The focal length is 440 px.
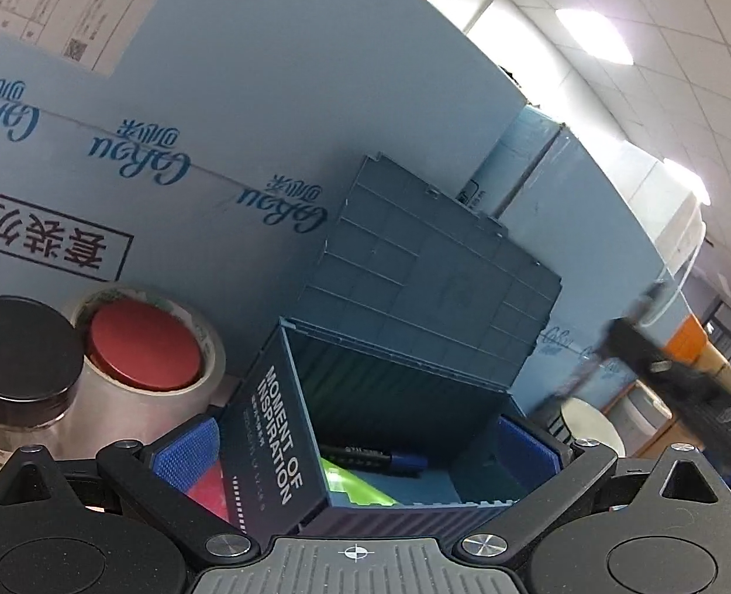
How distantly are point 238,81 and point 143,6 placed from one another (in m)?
0.06

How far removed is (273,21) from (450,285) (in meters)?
0.18

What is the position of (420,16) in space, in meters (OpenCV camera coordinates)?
(0.030, -0.150, 0.198)

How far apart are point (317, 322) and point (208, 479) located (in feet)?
0.37

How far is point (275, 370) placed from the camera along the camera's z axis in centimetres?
21.7

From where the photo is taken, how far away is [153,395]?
177 millimetres

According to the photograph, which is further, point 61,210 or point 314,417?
point 314,417

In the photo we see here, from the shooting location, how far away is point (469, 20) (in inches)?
134.74

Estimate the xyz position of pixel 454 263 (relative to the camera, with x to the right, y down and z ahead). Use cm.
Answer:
(5.5, -2.1, 26.6)

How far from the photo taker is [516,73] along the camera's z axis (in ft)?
12.44

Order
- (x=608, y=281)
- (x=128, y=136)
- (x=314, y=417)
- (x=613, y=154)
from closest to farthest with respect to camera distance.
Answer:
(x=128, y=136), (x=314, y=417), (x=608, y=281), (x=613, y=154)

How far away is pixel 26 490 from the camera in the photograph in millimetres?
70

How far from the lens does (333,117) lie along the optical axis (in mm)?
221

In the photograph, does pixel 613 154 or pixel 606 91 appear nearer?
pixel 613 154

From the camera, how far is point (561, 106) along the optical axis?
4.08 meters

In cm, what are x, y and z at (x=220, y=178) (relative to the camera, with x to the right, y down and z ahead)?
(-7.7, -6.4, 21.8)

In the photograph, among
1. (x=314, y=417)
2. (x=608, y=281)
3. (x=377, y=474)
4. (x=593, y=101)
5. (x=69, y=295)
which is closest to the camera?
(x=69, y=295)

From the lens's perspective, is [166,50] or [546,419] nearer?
[166,50]

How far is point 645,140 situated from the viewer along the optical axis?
13.567 ft

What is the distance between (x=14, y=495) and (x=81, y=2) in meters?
0.20

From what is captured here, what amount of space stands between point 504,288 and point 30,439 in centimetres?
28.7

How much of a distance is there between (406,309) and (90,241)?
0.19m

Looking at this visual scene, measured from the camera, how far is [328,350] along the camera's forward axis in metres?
0.25
